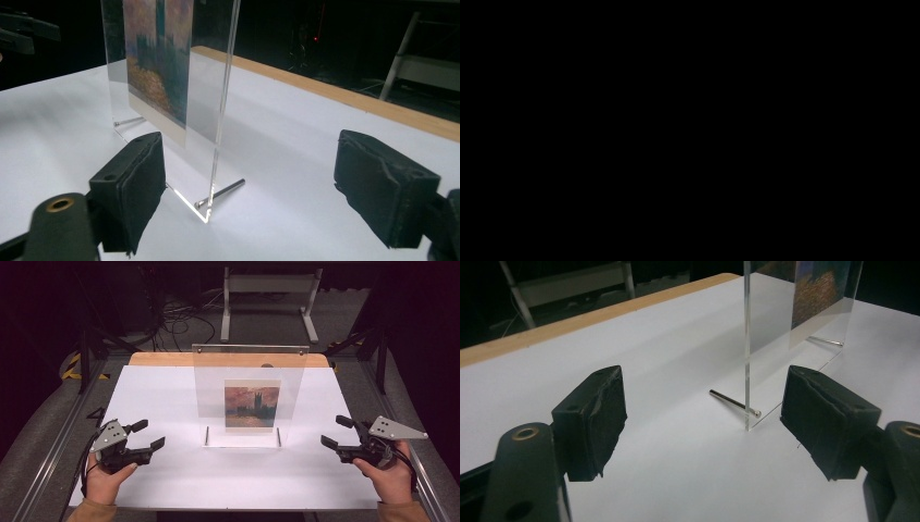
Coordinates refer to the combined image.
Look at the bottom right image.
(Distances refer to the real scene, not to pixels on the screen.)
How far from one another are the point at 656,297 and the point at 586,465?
0.559 meters

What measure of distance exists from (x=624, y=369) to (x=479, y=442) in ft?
0.550

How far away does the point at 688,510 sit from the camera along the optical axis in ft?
0.603

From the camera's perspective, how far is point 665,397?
28.0 cm

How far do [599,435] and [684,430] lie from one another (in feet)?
0.553

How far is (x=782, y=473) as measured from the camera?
8.20 inches

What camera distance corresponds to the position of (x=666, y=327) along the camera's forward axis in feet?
1.352

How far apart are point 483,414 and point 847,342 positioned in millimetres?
519

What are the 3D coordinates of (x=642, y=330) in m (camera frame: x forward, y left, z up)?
(0.404, 0.079, 0.103)

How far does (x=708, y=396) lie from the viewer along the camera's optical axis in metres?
0.282

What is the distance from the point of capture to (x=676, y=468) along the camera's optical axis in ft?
0.692

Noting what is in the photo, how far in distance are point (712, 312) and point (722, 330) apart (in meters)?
0.080

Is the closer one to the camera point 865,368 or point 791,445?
point 791,445

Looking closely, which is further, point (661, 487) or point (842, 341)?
point (842, 341)

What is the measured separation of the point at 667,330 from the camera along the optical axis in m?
0.403

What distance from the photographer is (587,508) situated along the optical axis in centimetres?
18.4

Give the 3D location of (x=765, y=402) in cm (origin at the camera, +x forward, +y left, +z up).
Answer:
(27.6, -9.0, -1.3)

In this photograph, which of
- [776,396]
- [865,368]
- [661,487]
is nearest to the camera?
[661,487]

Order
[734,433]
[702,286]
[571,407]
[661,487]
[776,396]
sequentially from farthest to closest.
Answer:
1. [702,286]
2. [776,396]
3. [734,433]
4. [661,487]
5. [571,407]

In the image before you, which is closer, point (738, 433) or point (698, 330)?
point (738, 433)

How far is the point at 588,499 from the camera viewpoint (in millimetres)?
189

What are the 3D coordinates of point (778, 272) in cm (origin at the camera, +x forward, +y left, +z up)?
(19.5, -7.5, 9.9)

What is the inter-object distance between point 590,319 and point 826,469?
496 millimetres
